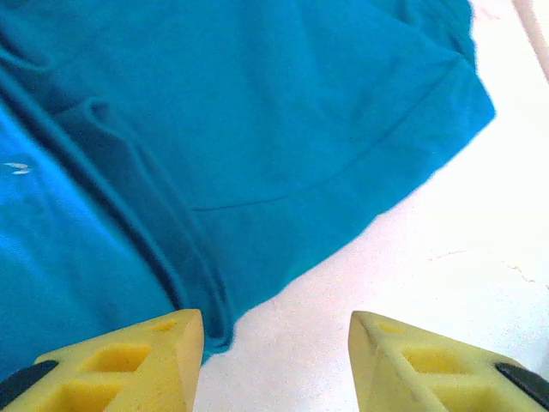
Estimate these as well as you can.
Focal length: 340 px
The camera depth at the spot at x=407, y=106 is 18.8 centimetres.
The camera depth at the spot at x=224, y=132 is 15.2 centimetres.
The camera depth at the spot at x=81, y=324 is 11.9 centimetres.
